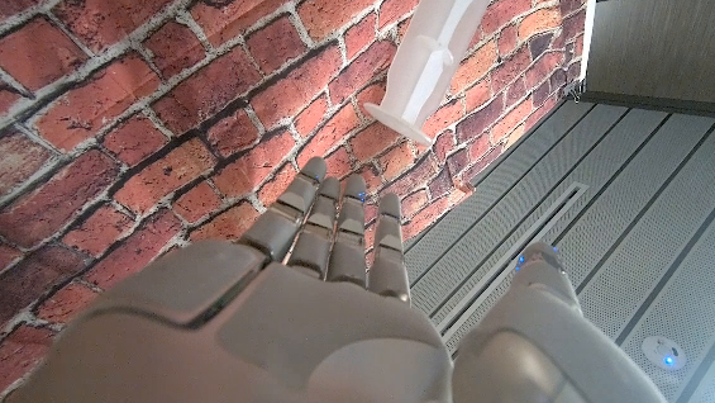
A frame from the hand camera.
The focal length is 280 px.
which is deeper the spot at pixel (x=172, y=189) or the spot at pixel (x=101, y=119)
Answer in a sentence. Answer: It would be the spot at pixel (x=172, y=189).
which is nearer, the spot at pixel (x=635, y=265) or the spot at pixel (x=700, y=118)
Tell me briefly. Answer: The spot at pixel (x=635, y=265).
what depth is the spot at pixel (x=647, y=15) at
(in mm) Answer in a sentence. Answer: It's about 1561 millimetres away.
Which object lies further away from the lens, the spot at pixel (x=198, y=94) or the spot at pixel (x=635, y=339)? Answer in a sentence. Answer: That would be the spot at pixel (x=635, y=339).
